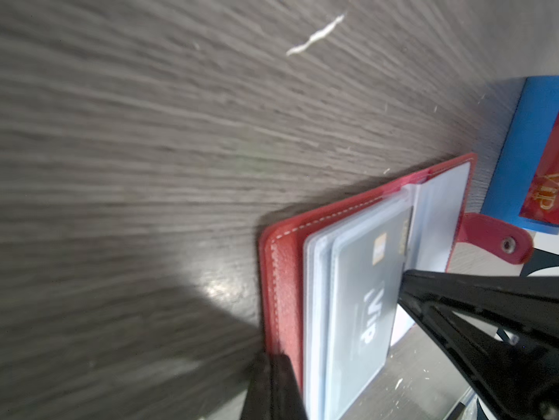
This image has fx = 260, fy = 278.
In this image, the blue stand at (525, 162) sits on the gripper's right.
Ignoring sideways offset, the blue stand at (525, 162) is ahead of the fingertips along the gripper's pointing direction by 13 cm.
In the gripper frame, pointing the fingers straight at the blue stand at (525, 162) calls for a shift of 20 cm right and 4 cm up.
